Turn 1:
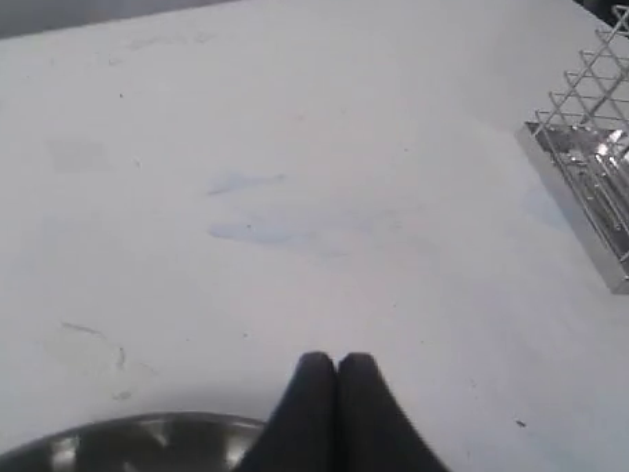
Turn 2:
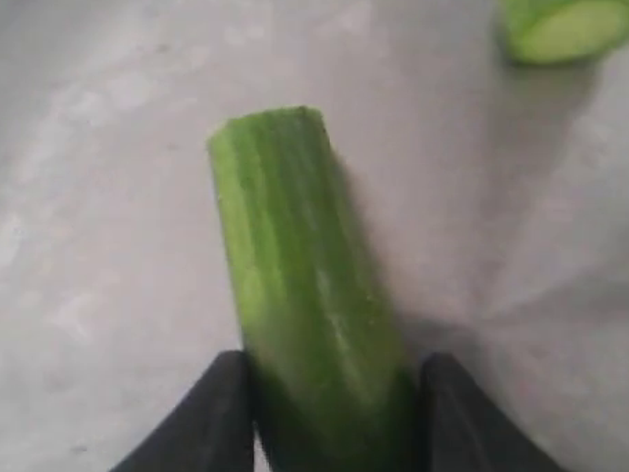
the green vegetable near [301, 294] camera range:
11.4 cm
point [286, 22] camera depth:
15.5 cm
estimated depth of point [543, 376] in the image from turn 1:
35.6 cm
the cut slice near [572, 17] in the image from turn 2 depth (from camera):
12.7 cm
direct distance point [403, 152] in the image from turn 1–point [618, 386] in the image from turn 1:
19.6 cm
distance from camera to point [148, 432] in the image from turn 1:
27.1 cm
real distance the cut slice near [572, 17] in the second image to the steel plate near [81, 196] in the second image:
11.1 cm
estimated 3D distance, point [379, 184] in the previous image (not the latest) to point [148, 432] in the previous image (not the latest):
22.0 cm
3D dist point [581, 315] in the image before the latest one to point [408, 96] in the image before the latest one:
20.9 cm
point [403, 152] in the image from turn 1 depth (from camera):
46.1 cm
